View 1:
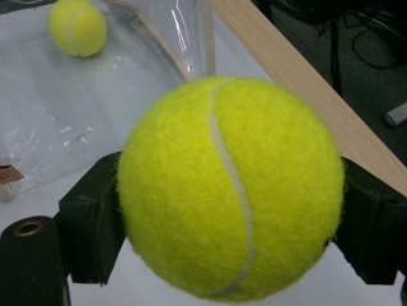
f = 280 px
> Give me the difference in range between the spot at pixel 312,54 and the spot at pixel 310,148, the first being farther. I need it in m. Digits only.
1.305
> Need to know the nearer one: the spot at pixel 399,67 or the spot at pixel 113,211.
spot at pixel 113,211
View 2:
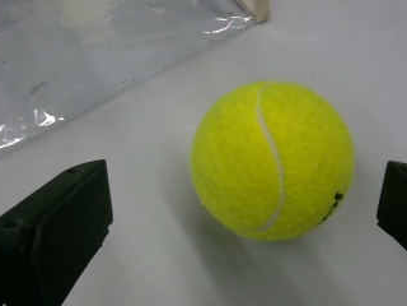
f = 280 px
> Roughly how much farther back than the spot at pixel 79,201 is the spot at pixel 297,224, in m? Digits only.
0.028
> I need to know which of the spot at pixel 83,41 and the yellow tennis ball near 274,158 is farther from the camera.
spot at pixel 83,41
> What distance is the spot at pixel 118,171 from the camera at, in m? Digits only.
0.159
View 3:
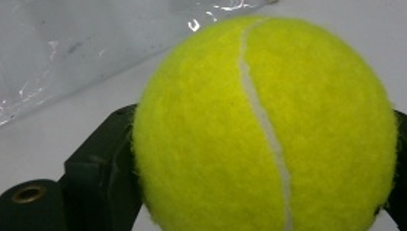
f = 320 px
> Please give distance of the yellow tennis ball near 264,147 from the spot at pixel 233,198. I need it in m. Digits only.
0.012
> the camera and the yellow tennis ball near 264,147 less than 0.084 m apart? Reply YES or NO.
YES
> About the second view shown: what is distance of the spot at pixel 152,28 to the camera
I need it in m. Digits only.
0.199
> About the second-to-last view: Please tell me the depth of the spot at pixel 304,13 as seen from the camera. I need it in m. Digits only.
0.191
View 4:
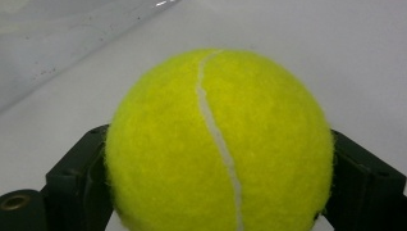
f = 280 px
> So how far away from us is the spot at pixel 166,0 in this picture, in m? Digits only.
0.177
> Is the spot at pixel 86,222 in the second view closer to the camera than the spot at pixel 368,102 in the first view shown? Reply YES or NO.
YES
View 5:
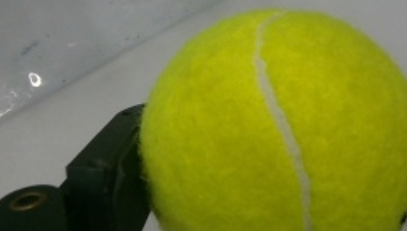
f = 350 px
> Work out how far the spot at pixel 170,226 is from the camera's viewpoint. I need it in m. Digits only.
0.076
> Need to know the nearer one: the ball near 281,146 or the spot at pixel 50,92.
ball near 281,146
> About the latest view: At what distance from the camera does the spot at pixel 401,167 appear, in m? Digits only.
0.065
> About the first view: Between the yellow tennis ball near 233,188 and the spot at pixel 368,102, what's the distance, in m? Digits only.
1.441
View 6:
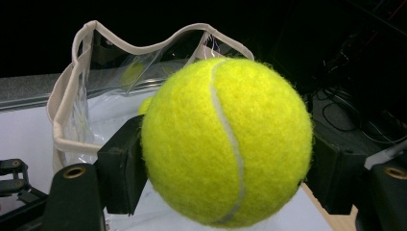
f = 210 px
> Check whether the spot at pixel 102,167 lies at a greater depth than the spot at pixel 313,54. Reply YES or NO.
NO
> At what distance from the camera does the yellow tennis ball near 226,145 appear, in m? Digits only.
0.061
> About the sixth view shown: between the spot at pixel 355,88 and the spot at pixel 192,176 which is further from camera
spot at pixel 355,88
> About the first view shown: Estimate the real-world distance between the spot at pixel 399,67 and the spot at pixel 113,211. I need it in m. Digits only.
1.735
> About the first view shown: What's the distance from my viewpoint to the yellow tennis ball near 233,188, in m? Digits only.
0.063
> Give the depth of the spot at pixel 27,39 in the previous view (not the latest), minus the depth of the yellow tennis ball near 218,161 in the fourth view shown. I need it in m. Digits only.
0.154
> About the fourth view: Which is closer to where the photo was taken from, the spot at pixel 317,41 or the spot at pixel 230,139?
spot at pixel 230,139
